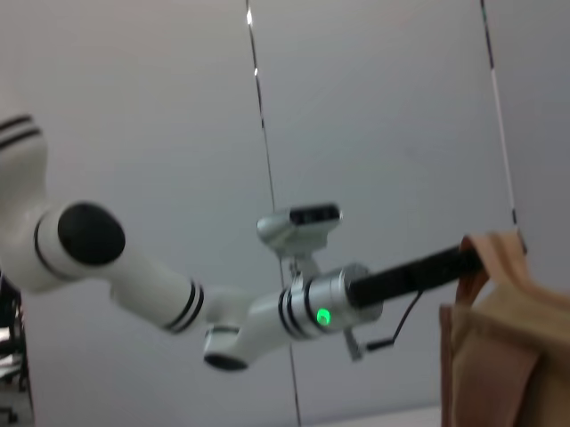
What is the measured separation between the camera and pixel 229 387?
0.850 meters

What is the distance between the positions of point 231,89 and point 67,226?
477mm

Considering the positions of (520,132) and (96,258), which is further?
(520,132)

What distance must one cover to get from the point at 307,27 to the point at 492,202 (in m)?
0.430

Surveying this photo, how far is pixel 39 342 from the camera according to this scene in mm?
815

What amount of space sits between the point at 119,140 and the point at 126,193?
0.083 meters

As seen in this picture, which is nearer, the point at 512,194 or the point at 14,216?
the point at 14,216

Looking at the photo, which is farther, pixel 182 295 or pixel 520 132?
pixel 520 132

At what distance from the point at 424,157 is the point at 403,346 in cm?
31.8

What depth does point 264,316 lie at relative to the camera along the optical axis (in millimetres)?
535

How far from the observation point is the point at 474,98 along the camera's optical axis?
931 mm

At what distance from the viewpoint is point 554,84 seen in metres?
0.833

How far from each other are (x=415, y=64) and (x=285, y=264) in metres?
0.405

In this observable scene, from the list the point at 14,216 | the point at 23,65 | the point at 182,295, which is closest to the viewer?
the point at 14,216

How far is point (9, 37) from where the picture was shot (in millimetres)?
830

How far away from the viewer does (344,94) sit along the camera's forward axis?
0.899m

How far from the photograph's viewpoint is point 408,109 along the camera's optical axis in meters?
0.913

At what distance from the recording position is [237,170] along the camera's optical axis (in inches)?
34.09

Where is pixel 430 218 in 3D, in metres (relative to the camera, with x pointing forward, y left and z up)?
(0.908, -0.235, -0.006)

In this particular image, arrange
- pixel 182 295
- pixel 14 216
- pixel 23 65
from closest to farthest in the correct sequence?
pixel 14 216
pixel 182 295
pixel 23 65

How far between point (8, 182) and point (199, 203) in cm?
41.2

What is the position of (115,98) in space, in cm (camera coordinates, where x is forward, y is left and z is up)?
(84.7, 27.4, 18.2)

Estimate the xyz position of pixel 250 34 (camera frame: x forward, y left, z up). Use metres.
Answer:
(0.883, 0.066, 0.295)
